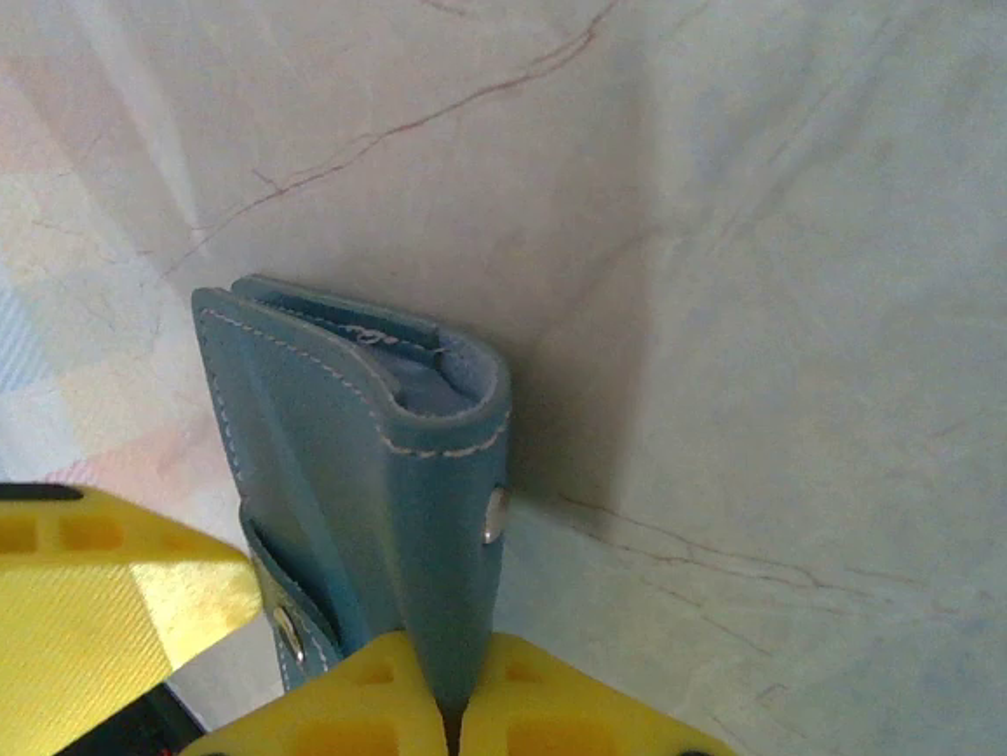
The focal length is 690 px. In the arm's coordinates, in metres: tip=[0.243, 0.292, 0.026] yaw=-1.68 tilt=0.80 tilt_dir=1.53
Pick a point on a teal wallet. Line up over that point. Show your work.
Teal wallet: at (363, 413)
Going straight down, the gripper lands at: (527, 617)
Gap right in the picture ≈ -0.007 m
Gap up in the picture ≈ 0.042 m
Picture right, in the arm's axes = (cos(yaw), sin(yaw)) = (cos(-1.68), sin(-1.68)) = (-0.109, -0.994)
Picture up, in the arm's axes = (-sin(yaw), cos(yaw)) = (0.994, -0.109)
Move = gap right · picture right + gap up · picture up = -0.007 · (-0.109, -0.994) + 0.042 · (0.994, -0.109) = (0.043, 0.002) m
Target = tip + move = (0.243, 0.292) + (0.043, 0.002) = (0.286, 0.294) m
Length of the move = √(0.043² + 0.002²) = 0.043 m
Lined up to begin with (within 0.02 m)? 0.043 ≥ 0.02, so no
